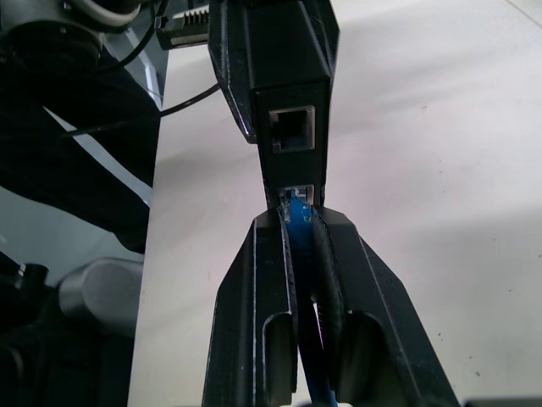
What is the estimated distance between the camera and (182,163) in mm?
309

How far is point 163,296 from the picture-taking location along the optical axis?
0.235 meters

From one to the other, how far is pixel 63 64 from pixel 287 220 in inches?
9.25

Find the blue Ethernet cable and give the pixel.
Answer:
[295,209]

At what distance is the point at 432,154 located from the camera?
242 mm

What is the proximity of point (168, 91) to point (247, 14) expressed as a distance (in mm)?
282

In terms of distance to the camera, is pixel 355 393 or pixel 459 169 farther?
pixel 459 169

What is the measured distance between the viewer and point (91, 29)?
0.732 ft

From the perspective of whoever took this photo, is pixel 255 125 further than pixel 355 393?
Yes

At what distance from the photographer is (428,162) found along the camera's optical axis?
0.239 meters

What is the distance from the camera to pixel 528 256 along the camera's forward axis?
7.31 inches

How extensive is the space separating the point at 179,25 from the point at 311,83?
8.8 centimetres

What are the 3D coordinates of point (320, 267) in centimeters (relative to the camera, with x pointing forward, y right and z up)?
(7.1, 1.1, -1.4)

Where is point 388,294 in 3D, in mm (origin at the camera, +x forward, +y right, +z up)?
(63, 23, -17)

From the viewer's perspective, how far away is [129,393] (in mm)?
201

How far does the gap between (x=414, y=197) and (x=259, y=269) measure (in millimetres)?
190

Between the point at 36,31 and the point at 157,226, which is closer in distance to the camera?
the point at 36,31

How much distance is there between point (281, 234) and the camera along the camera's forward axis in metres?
0.077
